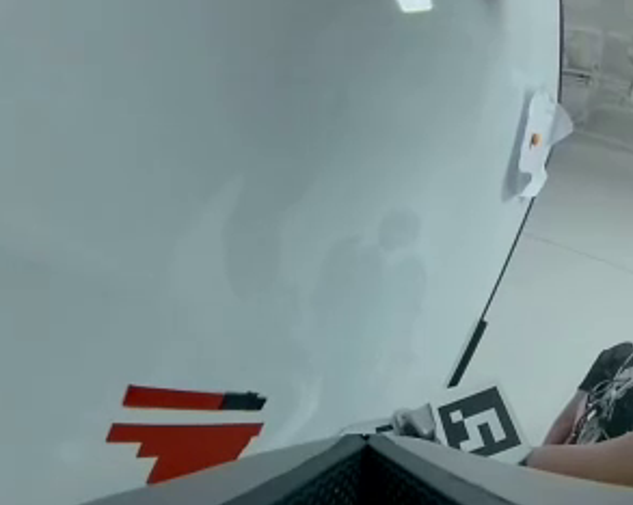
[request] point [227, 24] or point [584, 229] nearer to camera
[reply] I'd say point [227, 24].
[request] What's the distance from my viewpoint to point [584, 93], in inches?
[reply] Somewhere near 68.5 in.
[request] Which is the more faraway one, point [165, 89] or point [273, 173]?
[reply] That would be point [273, 173].
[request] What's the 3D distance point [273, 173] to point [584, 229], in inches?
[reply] My estimate is 101.3 in.
